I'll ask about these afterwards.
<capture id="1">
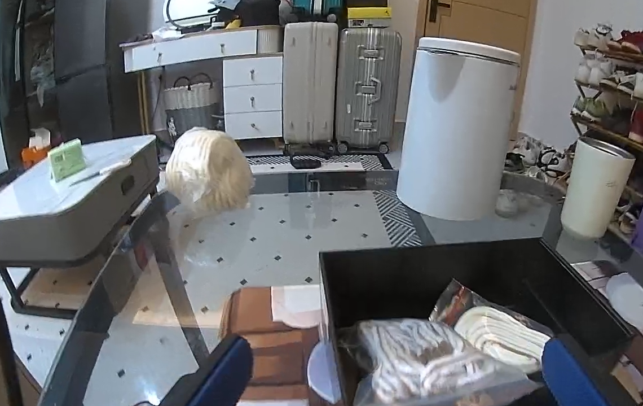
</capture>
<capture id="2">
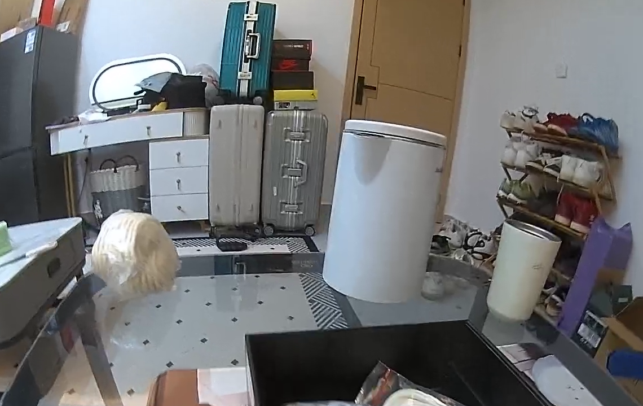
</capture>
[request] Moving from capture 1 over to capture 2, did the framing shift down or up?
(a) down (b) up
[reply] b
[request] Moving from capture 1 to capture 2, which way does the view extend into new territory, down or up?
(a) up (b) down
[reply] a
